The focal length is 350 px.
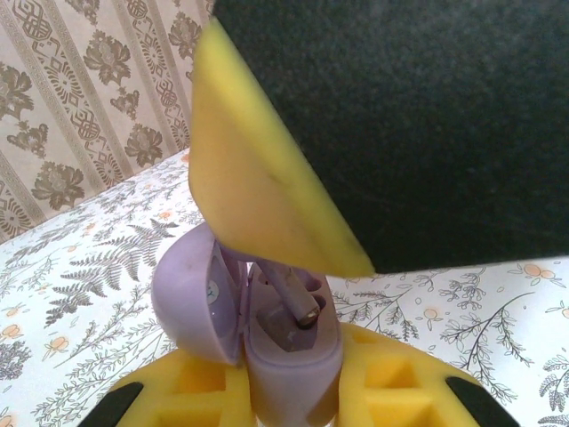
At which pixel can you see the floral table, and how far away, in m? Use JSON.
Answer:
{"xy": [80, 294], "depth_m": 0.326}

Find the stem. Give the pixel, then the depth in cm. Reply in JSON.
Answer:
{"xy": [298, 302], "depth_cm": 7.6}

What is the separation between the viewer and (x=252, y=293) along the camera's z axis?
8.3cm

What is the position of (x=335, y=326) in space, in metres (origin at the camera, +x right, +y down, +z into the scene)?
(0.010, 0.024, 0.073)

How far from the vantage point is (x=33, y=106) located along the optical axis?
446 millimetres

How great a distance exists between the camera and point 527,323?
0.233 m

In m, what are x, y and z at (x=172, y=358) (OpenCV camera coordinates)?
(-0.024, 0.030, 0.072)

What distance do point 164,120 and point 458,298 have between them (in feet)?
1.719

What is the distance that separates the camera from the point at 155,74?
557 mm

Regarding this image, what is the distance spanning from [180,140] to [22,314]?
1.258 ft

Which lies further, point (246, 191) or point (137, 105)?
point (137, 105)

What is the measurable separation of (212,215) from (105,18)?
0.557 meters

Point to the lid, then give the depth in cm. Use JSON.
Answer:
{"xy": [191, 302], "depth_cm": 6.1}

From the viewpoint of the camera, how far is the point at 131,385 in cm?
6.3

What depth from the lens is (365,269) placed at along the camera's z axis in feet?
0.134

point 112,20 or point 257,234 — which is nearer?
point 257,234

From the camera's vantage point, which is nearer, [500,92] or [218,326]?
[500,92]

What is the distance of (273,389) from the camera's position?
64 millimetres

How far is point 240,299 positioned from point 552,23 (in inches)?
2.81

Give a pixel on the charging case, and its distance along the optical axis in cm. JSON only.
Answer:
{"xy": [293, 360], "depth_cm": 6.3}

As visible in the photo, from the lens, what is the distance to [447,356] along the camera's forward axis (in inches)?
8.77
